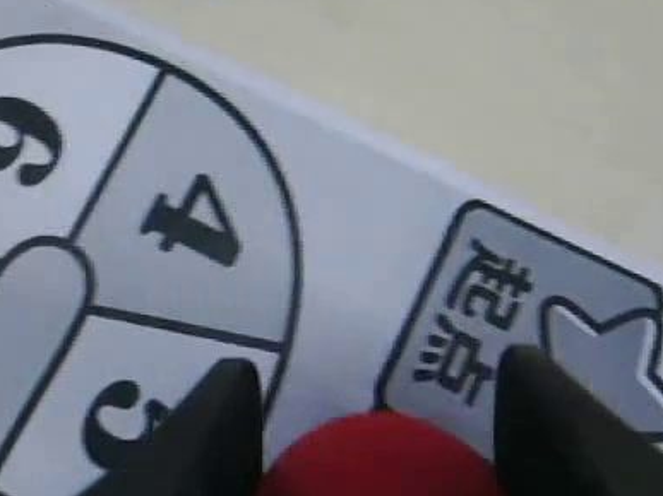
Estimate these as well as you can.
Q1. Find which of the point at 286,45 and the point at 557,426 lies farther from the camera.
A1. The point at 286,45

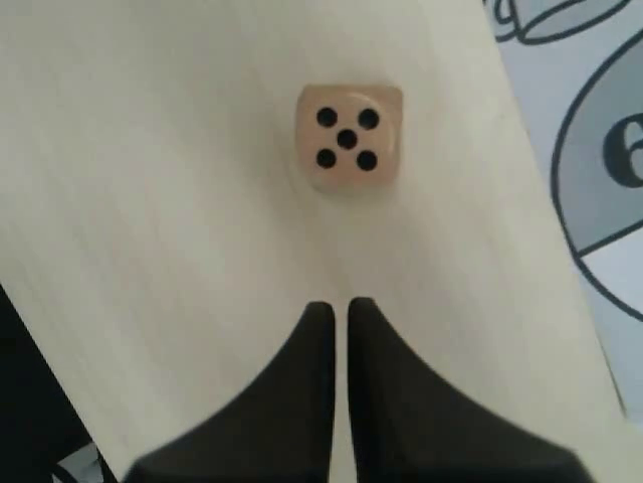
Q2. Find which of the point at 559,46 and the point at 383,294 lies farther from the camera.
A2. The point at 383,294

